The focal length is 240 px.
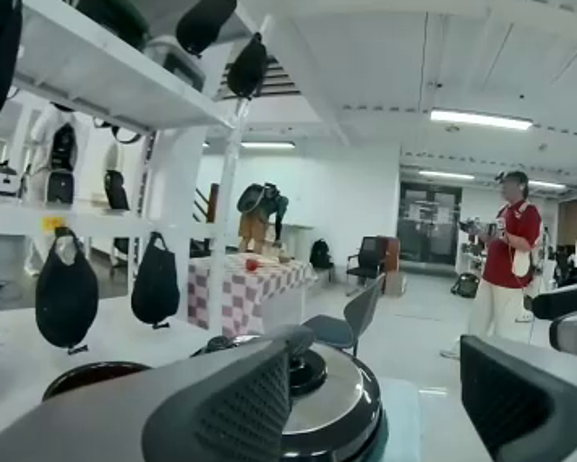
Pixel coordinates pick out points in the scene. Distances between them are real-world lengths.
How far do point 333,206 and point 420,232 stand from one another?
5.951 feet

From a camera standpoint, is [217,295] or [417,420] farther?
[217,295]

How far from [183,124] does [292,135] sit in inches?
161.29

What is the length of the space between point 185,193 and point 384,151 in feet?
12.897

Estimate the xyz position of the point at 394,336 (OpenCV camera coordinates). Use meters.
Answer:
(1.060, 1.152, 2.330)

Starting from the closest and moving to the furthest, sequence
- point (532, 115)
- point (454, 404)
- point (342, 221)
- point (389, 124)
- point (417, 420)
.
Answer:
point (417, 420) < point (454, 404) < point (532, 115) < point (389, 124) < point (342, 221)

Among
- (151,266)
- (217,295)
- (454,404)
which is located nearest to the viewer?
(151,266)

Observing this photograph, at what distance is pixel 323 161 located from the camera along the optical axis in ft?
15.461

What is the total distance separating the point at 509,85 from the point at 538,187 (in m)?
3.399

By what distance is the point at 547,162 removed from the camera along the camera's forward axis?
2.868 m

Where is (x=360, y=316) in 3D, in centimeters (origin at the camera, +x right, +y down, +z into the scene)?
(37.1, 47.8, 126.9)

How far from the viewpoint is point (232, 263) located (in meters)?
1.687

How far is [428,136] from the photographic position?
351.8 cm

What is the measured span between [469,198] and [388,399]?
4.877m

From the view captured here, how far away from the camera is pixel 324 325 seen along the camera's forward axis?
5.254 ft

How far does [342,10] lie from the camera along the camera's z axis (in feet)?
4.827

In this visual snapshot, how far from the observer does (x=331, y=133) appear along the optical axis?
4417 millimetres

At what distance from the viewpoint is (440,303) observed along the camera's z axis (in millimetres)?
3273

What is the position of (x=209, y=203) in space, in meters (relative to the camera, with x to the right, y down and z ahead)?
(-1.338, -0.452, 4.320)

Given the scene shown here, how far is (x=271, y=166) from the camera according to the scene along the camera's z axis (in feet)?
16.863

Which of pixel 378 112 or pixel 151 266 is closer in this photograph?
pixel 151 266

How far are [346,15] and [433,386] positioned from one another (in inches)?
123.61
